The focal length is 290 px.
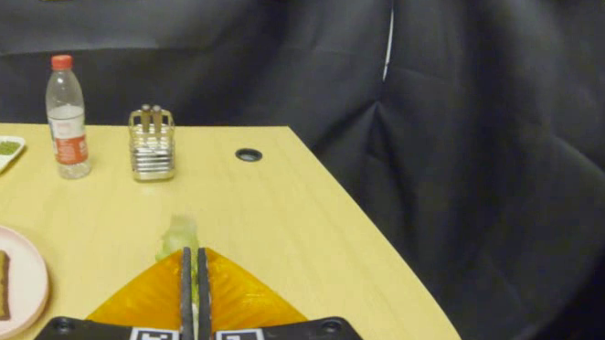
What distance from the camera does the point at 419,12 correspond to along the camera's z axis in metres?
0.694

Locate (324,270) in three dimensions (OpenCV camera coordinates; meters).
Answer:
(0.037, 0.145, 0.355)

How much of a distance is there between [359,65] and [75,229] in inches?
34.76

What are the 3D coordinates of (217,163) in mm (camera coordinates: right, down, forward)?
(-160, -14, 540)

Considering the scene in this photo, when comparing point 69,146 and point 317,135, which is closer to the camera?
point 69,146

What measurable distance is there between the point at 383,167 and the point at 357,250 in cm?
59.2

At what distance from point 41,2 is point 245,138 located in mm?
705

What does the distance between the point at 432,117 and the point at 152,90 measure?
2.580 feet

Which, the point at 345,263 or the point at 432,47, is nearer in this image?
the point at 345,263

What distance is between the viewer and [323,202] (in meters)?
0.492

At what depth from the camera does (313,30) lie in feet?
2.594

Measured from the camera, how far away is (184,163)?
517 millimetres

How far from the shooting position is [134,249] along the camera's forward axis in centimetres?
31.0

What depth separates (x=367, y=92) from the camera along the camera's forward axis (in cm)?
91.8

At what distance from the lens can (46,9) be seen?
0.426 metres

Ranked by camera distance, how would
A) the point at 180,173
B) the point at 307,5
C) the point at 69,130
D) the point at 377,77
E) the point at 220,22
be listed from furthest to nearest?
the point at 377,77 > the point at 307,5 > the point at 220,22 > the point at 180,173 > the point at 69,130

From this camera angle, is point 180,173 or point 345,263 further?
point 180,173

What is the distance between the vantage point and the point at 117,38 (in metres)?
0.575

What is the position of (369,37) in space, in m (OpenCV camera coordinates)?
(0.241, -0.453, 0.825)

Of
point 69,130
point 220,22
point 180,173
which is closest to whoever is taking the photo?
point 69,130

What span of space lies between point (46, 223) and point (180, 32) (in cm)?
63.3

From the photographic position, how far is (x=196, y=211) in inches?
16.13

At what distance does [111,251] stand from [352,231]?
33.1 cm
